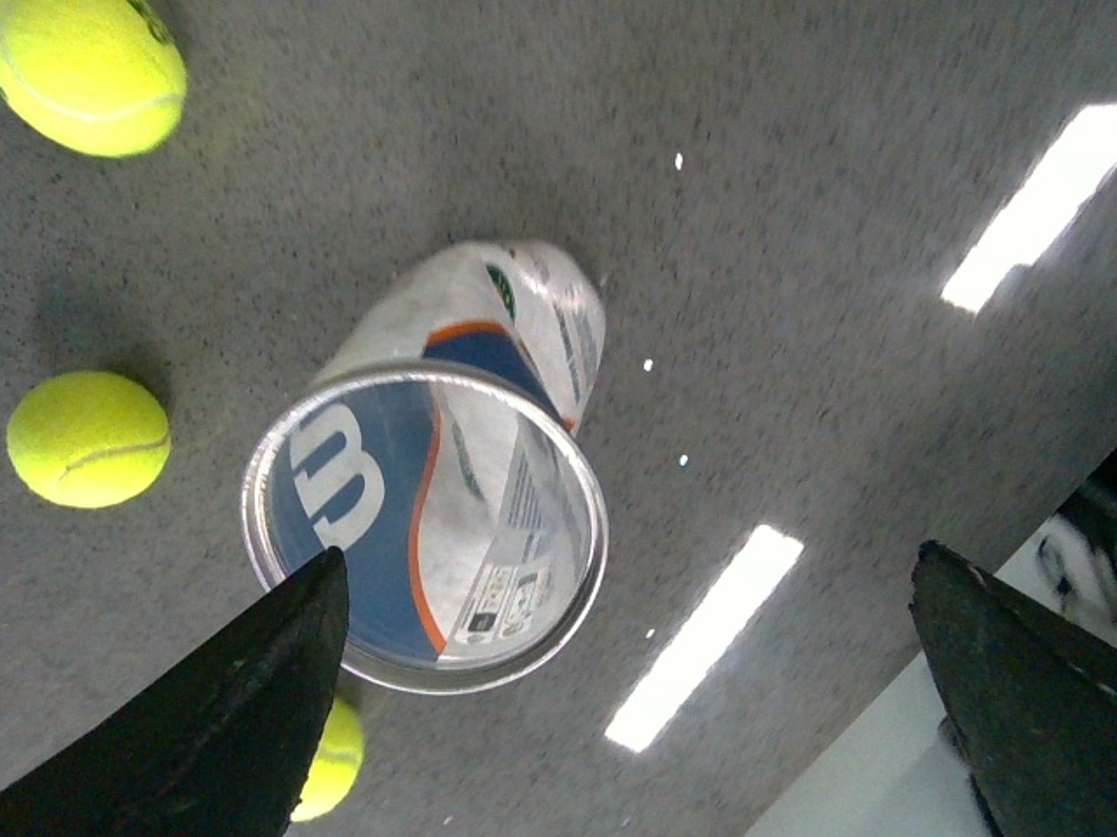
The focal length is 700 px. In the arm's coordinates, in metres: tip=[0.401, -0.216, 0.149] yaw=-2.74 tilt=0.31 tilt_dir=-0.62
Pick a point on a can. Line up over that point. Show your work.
Can: at (428, 504)
Going straight down, the gripper lands at: (654, 344)
Gap right in the image ≈ -0.047 m
Gap up in the image ≈ -0.015 m
Image right, in the arm's axes = (cos(yaw), sin(yaw)) = (cos(-2.74), sin(-2.74)) = (-0.920, -0.391)
Image up, in the arm's axes = (-sin(yaw), cos(yaw)) = (0.391, -0.920)
Move = gap right * image right + gap up * image up = -0.047 * (-0.920, -0.391) + (-0.015) * (0.391, -0.920) = (0.037, 0.032) m
New position = tip + move = (0.401, -0.216) + (0.037, 0.032) = (0.438, -0.184) m
Length of the move = sqrt(0.037^2 + 0.032^2) = 0.049 m
Lined up already (within 0.02 m)? 0.049 >= 0.02, so no
